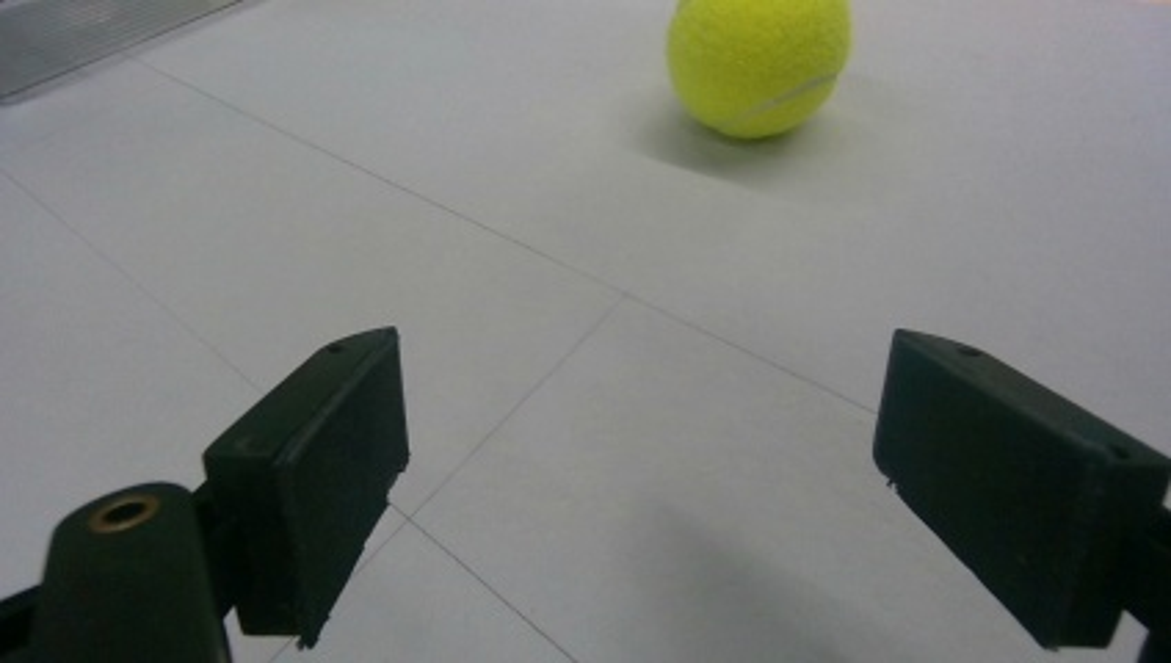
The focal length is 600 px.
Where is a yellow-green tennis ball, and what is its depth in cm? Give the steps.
Location: (758, 51)
Edges: (669, 69), (840, 69)
Span in the image = 840 − 669 = 171 px
True span ≈ 6.0 cm
Depth = focal length × true span ÷ span in the image = 600 × 6.0 ÷ 171 = 21.1 cm
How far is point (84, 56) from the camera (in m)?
0.352
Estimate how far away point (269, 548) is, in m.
0.064
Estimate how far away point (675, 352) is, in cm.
17.6
